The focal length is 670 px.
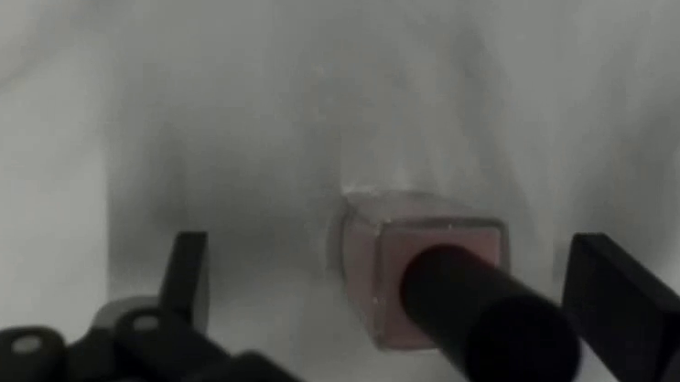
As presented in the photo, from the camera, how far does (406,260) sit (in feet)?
0.490

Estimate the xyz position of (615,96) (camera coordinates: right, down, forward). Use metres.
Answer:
(0.069, -0.024, 0.177)

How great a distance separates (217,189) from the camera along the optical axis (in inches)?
6.56

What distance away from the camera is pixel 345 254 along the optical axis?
0.563 ft

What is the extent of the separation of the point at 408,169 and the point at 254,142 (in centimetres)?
4.0

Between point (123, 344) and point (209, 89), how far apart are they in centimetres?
7.2

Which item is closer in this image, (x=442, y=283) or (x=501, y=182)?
(x=442, y=283)

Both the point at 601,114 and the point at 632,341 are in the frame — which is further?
the point at 601,114

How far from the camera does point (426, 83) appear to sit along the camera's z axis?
0.168 m

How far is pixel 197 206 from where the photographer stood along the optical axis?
0.547 ft

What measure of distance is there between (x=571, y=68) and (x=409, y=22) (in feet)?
0.140

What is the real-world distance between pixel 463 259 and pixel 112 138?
0.284 feet

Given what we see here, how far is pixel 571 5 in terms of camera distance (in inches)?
6.66

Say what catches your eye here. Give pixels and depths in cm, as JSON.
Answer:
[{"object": "pink nail polish bottle", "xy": [448, 291], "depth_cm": 13.4}]

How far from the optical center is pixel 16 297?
0.540 ft

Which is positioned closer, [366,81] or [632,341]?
[632,341]

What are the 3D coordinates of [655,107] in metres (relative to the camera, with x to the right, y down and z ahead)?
(0.079, -0.022, 0.180)

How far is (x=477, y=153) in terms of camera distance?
17.5 cm
